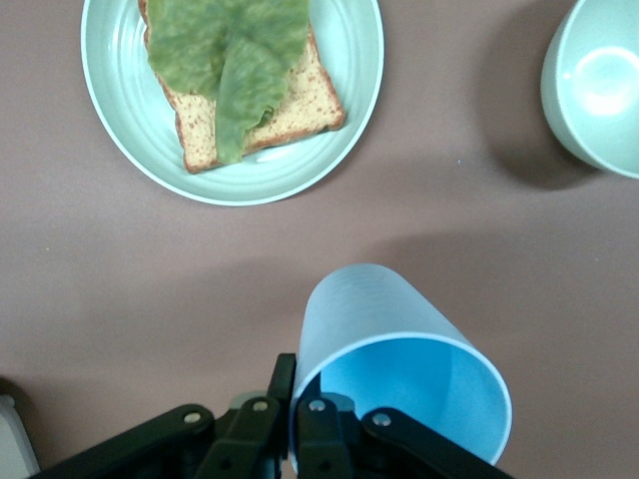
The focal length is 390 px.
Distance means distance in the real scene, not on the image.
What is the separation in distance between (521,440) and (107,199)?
15.41 inches

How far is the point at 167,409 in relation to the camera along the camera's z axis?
0.323 metres

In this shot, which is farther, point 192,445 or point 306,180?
point 306,180

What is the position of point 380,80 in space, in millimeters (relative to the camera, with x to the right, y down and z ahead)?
(39, -103, 253)

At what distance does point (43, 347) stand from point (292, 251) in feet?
0.722

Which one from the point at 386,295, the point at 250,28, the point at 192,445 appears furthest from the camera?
the point at 250,28

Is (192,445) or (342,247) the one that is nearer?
(192,445)

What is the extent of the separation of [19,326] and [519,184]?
410 mm

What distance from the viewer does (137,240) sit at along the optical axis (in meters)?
0.300

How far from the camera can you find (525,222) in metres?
0.296

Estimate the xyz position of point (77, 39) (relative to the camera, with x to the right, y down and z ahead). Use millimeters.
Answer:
(-172, -142, 277)

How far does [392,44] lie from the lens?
10.86 inches

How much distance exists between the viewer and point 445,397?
0.164m

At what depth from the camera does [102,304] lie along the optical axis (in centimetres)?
30.9

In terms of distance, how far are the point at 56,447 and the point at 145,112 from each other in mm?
291

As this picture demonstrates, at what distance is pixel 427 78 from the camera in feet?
0.917

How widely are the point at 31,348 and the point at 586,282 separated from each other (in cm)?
45.1

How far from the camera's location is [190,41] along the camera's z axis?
0.249m

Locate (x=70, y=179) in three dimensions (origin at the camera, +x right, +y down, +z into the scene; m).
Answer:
(-0.189, -0.045, 0.294)

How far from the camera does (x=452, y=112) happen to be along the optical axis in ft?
0.929

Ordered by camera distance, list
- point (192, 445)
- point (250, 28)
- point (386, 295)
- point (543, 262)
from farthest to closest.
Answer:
point (543, 262) > point (250, 28) > point (386, 295) > point (192, 445)

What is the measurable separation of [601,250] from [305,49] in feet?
0.881

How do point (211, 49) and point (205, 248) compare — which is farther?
point (205, 248)
